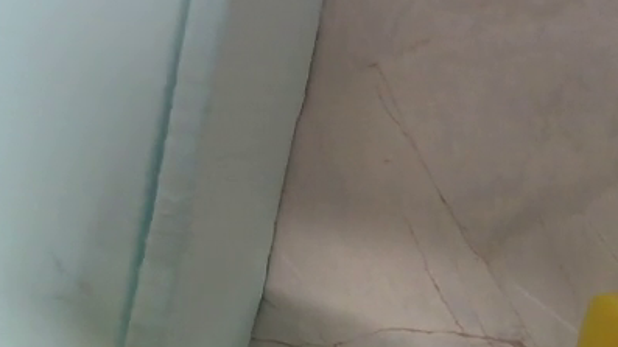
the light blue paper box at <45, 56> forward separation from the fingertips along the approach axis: 3.3 cm
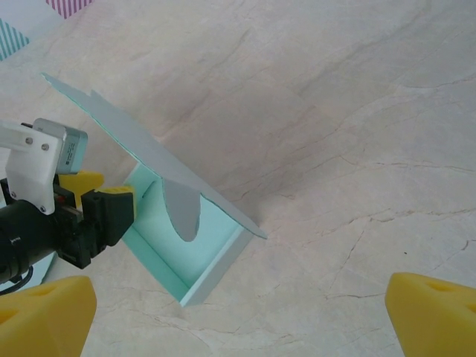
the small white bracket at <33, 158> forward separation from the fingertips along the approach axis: 15.7 cm
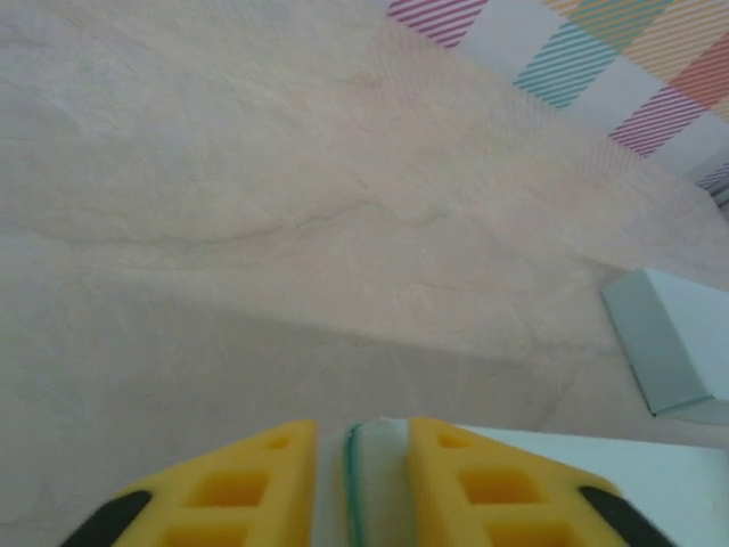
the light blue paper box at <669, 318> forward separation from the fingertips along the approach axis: 20.1 cm
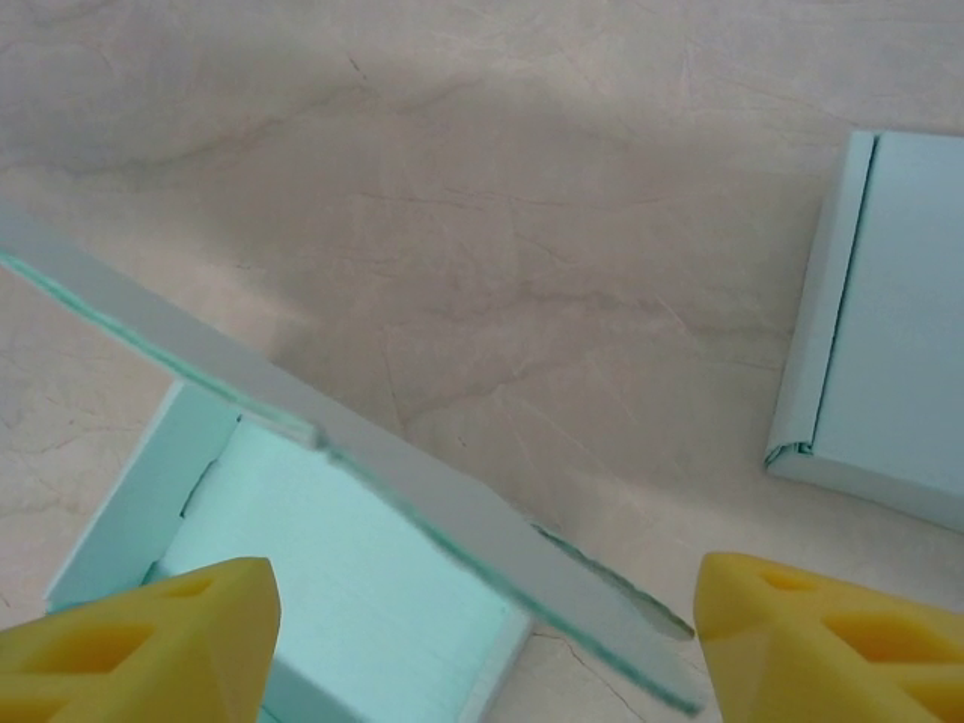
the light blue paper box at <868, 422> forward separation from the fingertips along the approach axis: 6.4 cm
